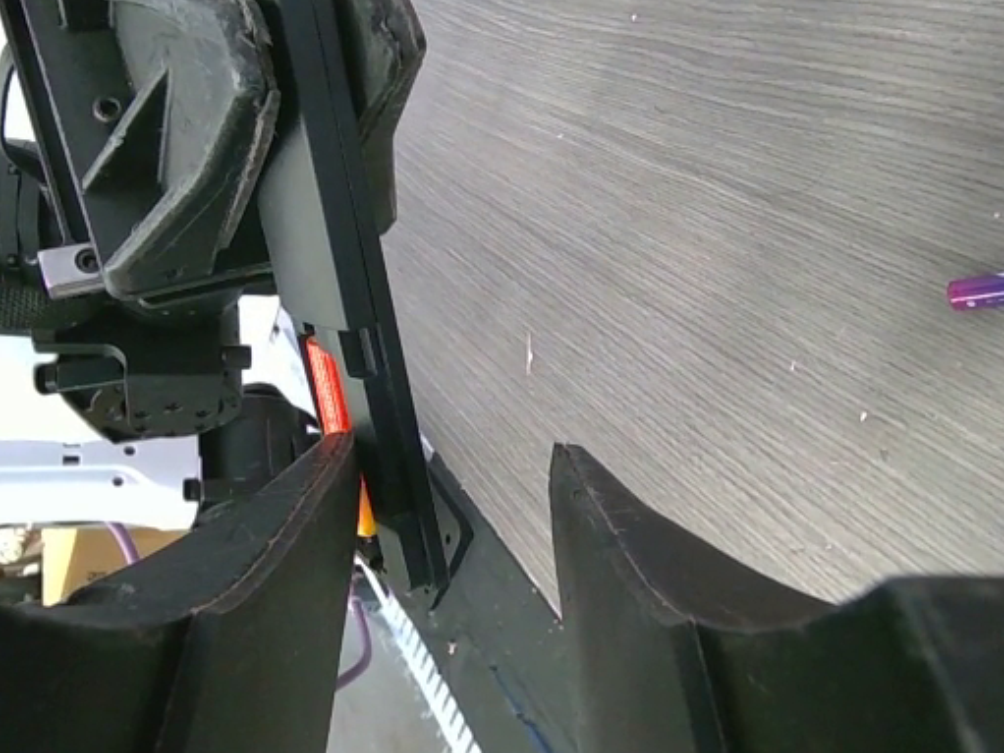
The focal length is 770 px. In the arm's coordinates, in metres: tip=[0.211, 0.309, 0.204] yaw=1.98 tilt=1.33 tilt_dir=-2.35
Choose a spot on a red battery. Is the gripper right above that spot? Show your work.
Red battery: at (329, 382)
Where the gripper would land: (937, 498)
Offset right in the picture ≈ 0.000 m
Offset up in the picture ≈ 0.011 m
Picture right, in the arm's axes = (cos(yaw), sin(yaw)) = (cos(1.98), sin(1.98)) = (-0.398, 0.917)
Picture up, in the arm's axes = (-sin(yaw), cos(yaw)) = (-0.917, -0.398)
Move = offset right × picture right + offset up × picture up = 0.000 × (-0.398, 0.917) + 0.011 × (-0.917, -0.398) = (-0.010, -0.004) m
Goal = tip + move = (0.211, 0.309) + (-0.010, -0.004) = (0.201, 0.305) m
Distance to move = √((-0.010)² + (-0.004)²) = 0.011 m
Lined up (within 0.02 m)? 0.011 < 0.02, so yes
